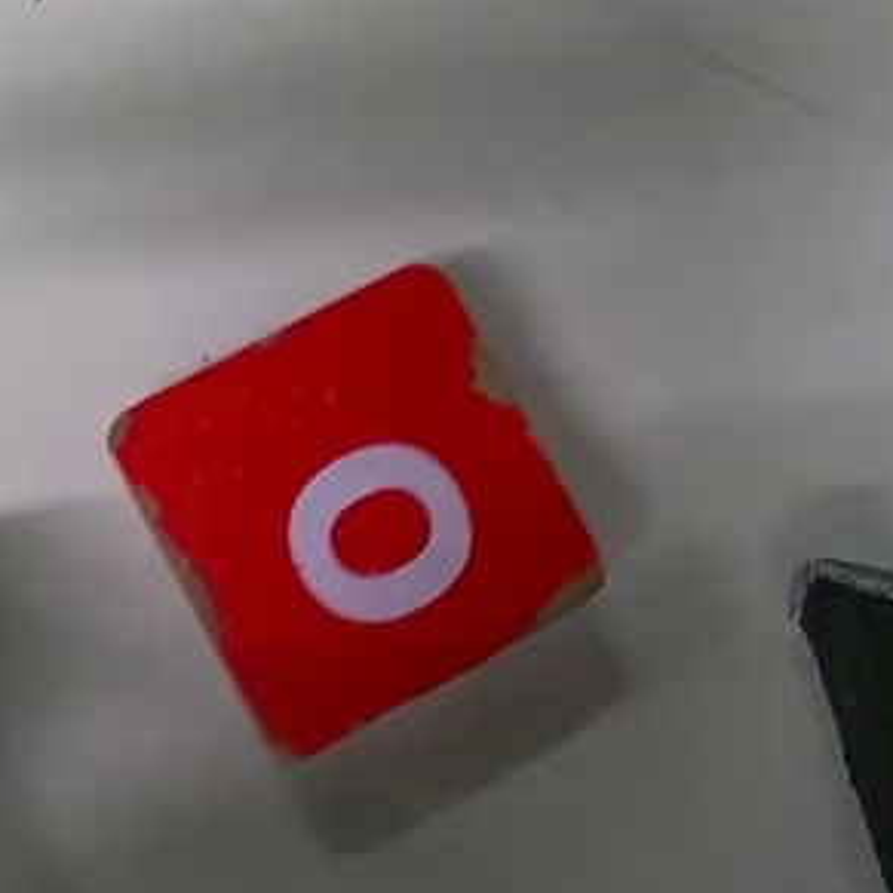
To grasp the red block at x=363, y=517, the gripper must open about 1.2 in.
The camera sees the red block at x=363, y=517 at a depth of 3.9 in.
